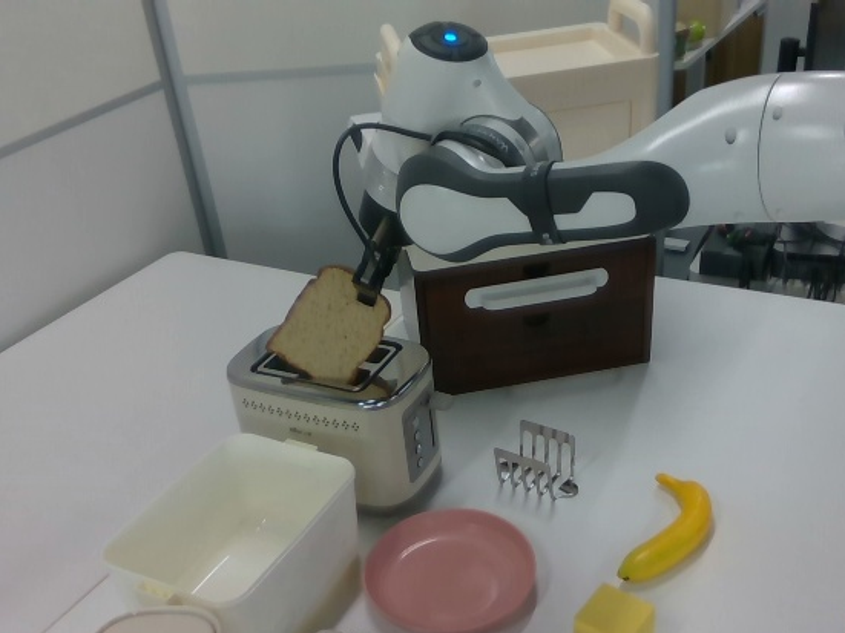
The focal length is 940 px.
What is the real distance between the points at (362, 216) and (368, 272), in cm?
5.9
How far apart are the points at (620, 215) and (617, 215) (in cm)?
0.2
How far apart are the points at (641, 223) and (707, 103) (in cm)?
10.0
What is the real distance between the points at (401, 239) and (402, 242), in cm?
0.6
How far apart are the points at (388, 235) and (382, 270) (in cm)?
7.7
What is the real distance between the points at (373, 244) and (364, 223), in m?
0.02
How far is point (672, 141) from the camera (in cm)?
69.7
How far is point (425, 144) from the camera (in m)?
0.87
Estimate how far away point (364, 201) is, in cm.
97.4
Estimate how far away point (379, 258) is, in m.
1.00
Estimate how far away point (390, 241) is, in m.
0.98
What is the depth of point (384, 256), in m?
1.00
